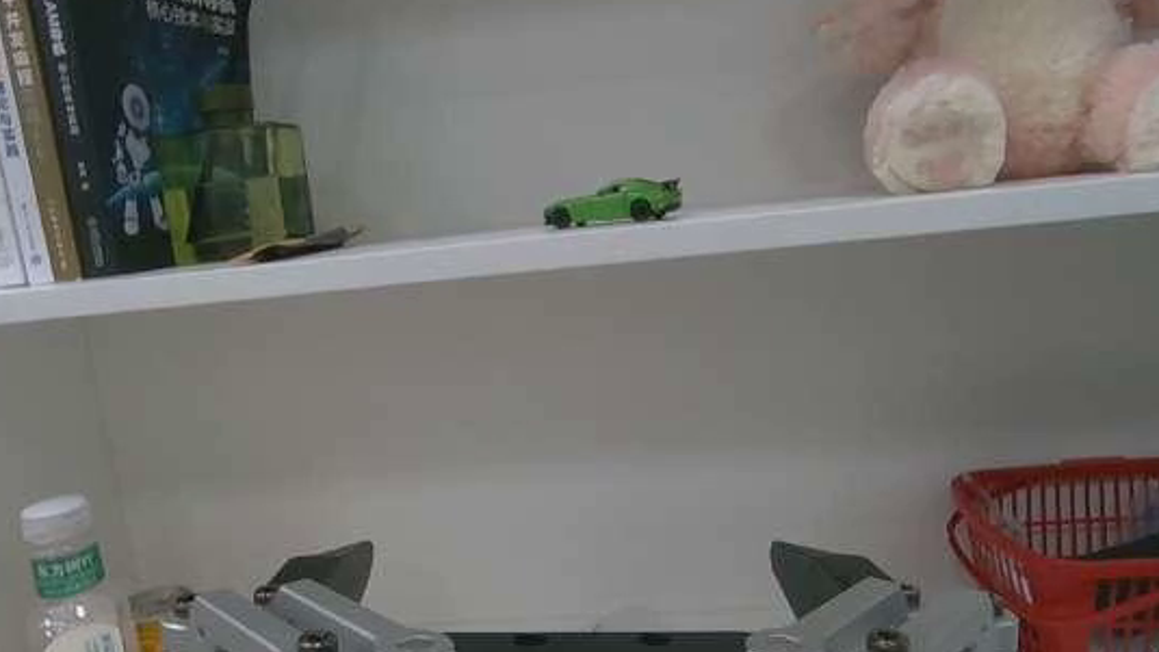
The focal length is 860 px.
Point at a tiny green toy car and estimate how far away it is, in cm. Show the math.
Position in the image: (644, 200)
Endpoints: (546, 209), (682, 197)
Size in pixels = √((682 - 546)² + (209 - 197)²) = 137 px
True size ≈ 7.9 cm
Distance from the camera = focal length × true size / size in pixels = 860 × 7.9 / 137 = 49.6 cm
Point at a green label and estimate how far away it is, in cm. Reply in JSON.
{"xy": [61, 577], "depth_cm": 54.5}
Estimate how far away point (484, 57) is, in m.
0.665
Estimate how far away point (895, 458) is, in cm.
69.1
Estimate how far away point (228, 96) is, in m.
0.573
